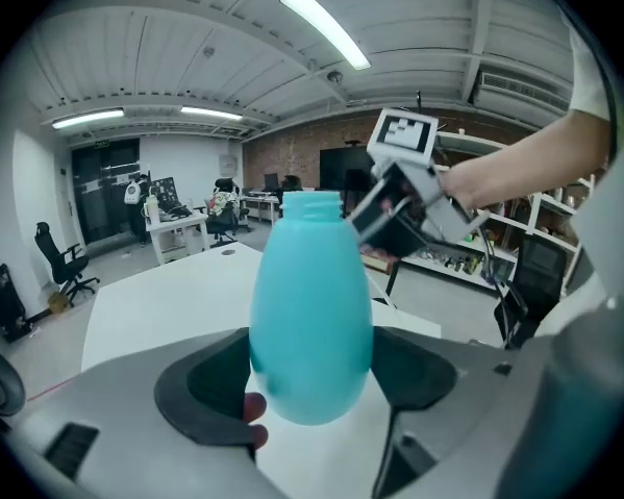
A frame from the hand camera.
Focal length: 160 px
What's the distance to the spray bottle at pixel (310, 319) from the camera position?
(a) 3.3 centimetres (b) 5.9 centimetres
b
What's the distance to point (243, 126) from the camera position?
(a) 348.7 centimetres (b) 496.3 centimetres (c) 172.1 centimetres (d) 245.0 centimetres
a
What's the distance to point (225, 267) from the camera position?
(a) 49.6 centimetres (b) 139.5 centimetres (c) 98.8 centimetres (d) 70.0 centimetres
a
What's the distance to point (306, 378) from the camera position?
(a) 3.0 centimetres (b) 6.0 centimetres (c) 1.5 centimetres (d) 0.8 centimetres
b
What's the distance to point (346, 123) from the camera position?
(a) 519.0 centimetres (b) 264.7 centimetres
b
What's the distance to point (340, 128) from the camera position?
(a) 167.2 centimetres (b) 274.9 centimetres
b
